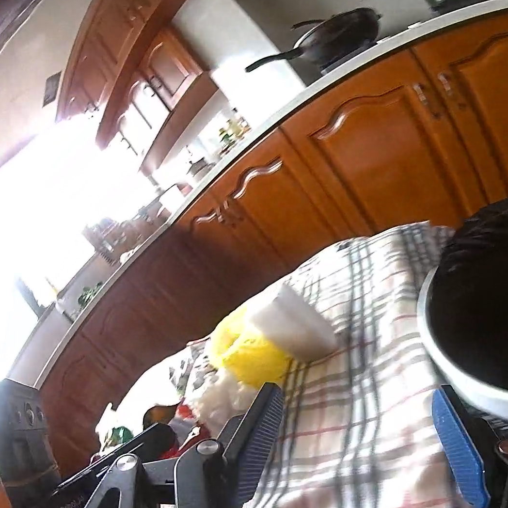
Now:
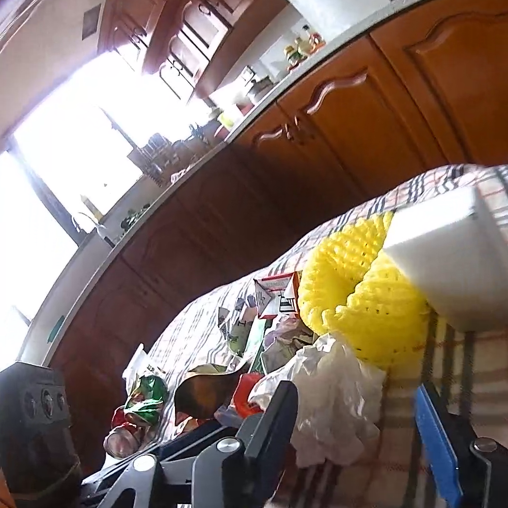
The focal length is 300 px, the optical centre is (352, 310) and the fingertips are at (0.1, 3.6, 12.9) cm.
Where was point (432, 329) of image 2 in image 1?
[290, 364]
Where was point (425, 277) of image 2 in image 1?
[265, 334]
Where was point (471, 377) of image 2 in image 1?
[304, 386]
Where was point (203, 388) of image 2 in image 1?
[160, 415]
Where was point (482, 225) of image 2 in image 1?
[280, 305]
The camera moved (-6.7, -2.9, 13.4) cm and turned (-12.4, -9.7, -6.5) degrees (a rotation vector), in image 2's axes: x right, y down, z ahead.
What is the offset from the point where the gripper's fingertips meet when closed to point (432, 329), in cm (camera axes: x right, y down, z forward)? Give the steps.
Same point in image 1: (290, 364)
Lens distortion: small
With the camera's turn undone = (290, 364) rotated by (12.4, 9.7, 6.5) degrees = (340, 294)
Shift in x = 340 − 432 = -92 px
Pixels from centre = 340 − 352 = -12 px
Depth = (focal length × move right − pixels from centre × move ahead) / shift = (300 × (-6.7) − (-12) × 13.4) / (-92) = (-2010 − (-160.8)) / (-92) = -1849.2 / (-92) = 20.1 cm
Right of the camera = (x − centre x) × depth / focal length = (432 − 352) × 20.1 / 300 = 5.4 cm
Down from the camera = (y − centre y) × depth / focal length = (329 − 310) × 20.1 / 300 = 1.3 cm
Offset = (right, down, depth) − fingertips = (5.4, 1.3, 20.1) − (0.1, 3.6, 12.9) = (5.3, -2.3, 7.2) cm
Between the fingers? no
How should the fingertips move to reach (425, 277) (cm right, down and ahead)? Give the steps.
Same point in image 1: (265, 334)
Lens distortion: small
With the camera's turn undone = (265, 334) rotated by (12.4, 9.7, 6.5) degrees = (319, 262)
Shift in x = 319 − 425 = -106 px
Pixels from centre = 319 − 352 = -33 px
Depth = (focal length × move right − pixels from centre × move ahead) / shift = (300 × (-6.7) − (-33) × 13.4) / (-106) = (-2010 − (-442.2)) / (-106) = -1567.8 / (-106) = 14.8 cm
Right of the camera = (x − centre x) × depth / focal length = (425 − 352) × 14.8 / 300 = 3.6 cm
Down from the camera = (y − centre y) × depth / focal length = (277 − 310) × 14.8 / 300 = -1.6 cm
Offset = (right, down, depth) − fingertips = (3.6, -1.6, 14.8) − (0.1, 3.6, 12.9) = (3.5, -5.2, 1.9) cm
Between the fingers? no
